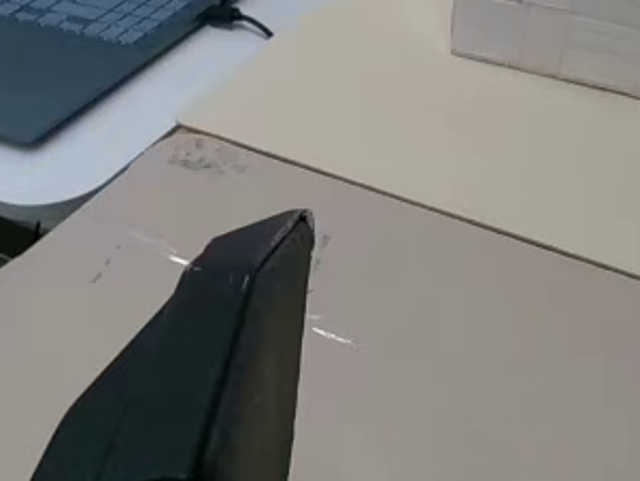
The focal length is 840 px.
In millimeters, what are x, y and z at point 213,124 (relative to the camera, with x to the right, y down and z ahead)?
(-48, -54, 393)

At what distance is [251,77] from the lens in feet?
1.413

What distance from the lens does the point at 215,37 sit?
0.628 m

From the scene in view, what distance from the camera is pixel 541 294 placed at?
1.007ft

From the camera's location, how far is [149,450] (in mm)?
65

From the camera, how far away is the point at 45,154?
0.486 m

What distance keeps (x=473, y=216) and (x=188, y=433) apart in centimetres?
29.4

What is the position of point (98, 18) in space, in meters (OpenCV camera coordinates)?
(-0.162, -0.165, 0.636)

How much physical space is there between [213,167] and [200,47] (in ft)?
0.892

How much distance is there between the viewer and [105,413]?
70 millimetres

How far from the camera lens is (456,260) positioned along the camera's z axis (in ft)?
1.066

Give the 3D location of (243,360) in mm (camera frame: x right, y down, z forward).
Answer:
(-6, 10, 73)

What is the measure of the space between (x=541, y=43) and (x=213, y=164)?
183 mm

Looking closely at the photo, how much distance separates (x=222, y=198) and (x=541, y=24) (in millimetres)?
192

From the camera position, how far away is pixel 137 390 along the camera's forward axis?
0.231 ft

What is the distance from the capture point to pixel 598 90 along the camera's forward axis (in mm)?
427
